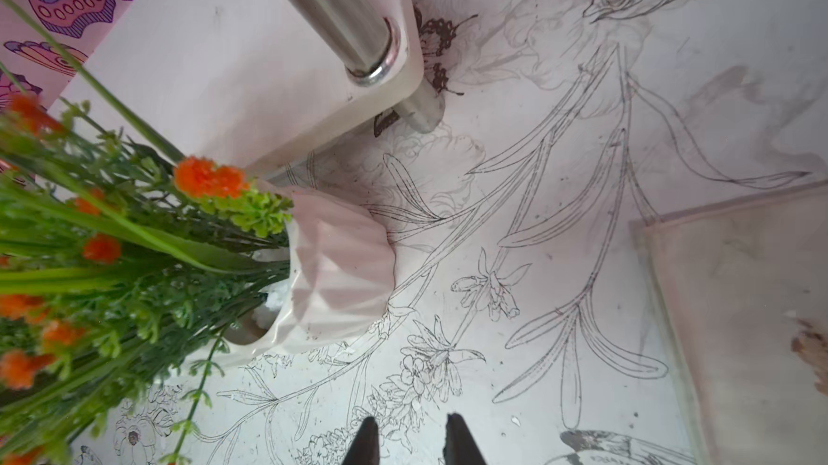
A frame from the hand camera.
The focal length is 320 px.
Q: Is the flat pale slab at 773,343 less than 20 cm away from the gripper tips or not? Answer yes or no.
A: yes
